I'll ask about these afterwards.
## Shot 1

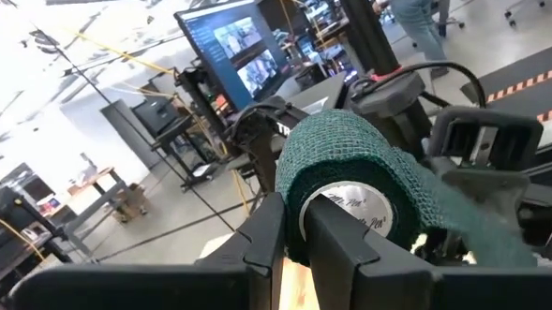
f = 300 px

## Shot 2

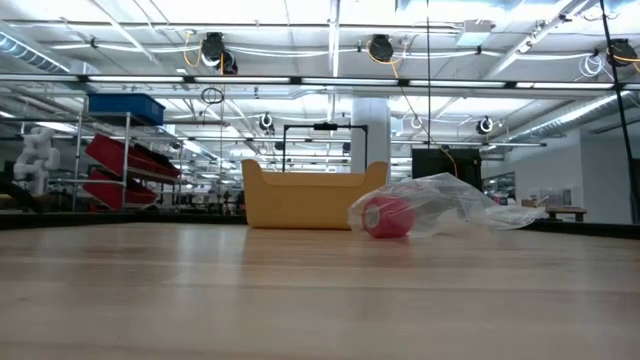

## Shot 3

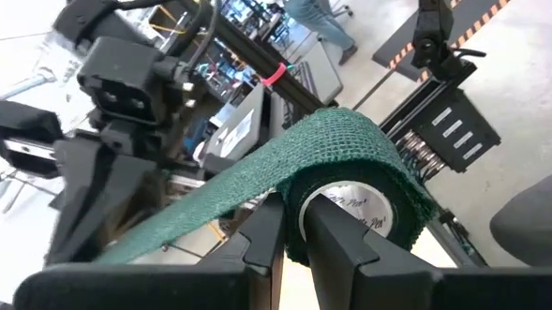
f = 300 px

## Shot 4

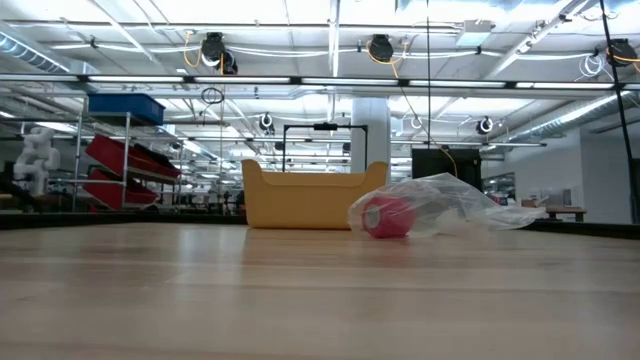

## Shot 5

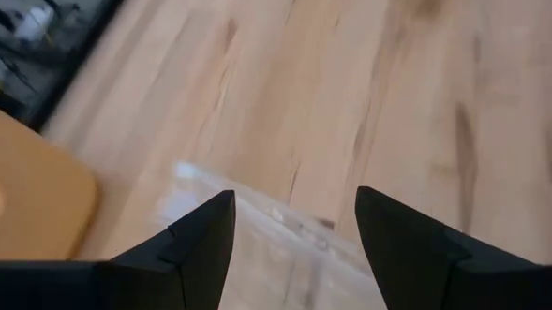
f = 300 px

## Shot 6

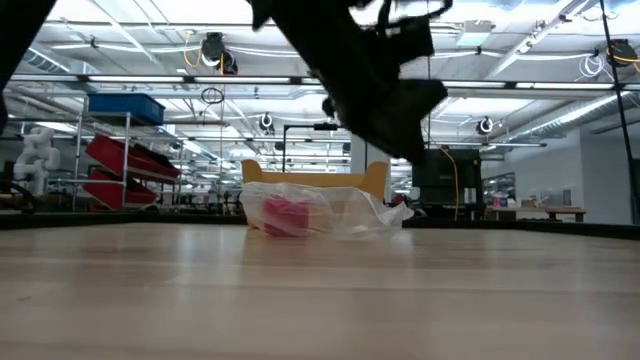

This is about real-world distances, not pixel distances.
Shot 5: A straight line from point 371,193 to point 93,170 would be 0.3 m long.
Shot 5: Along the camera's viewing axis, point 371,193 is 0.1 m out.
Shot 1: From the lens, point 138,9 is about 4.2 m away.
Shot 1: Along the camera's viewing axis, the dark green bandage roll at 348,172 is 0.1 m out.
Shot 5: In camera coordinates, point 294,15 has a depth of 0.3 m.
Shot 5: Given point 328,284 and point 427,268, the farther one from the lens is point 328,284.
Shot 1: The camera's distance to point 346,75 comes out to 1.4 m.
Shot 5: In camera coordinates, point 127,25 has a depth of 0.4 m.
